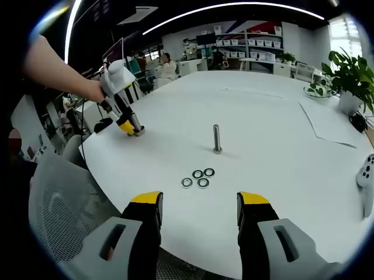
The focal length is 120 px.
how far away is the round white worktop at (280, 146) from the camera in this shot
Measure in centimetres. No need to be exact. 22 centimetres, roughly.
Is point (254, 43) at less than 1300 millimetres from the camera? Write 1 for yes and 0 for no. 0
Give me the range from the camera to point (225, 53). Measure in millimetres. 3168 millimetres from the camera.
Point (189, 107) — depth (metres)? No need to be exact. Somewhere near 0.43 metres.
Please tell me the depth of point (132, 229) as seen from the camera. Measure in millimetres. The depth is 52 millimetres.
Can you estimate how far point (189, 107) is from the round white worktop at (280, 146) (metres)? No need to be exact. Approximately 0.32 metres.
